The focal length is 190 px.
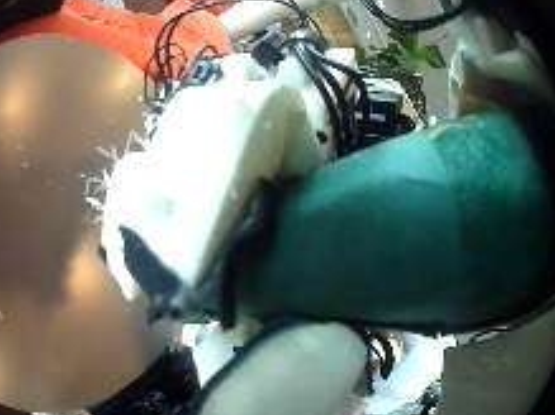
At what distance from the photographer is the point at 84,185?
0.27 m

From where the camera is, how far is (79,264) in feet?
0.76

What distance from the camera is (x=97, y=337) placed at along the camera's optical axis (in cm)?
21.4

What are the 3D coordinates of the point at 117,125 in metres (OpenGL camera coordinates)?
(-0.386, 0.218, -0.350)

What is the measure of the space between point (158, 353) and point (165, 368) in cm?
11.2

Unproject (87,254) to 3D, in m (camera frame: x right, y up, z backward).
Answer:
(-0.369, -0.086, -0.250)

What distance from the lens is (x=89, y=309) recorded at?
0.22 m

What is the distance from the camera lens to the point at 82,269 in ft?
0.76

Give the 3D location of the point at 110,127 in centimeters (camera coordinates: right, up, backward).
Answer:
(-39.2, 20.6, -33.1)

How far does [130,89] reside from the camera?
385mm

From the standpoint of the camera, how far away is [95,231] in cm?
27.5

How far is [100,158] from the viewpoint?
0.30 meters

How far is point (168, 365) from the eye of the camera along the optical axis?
14.83 inches
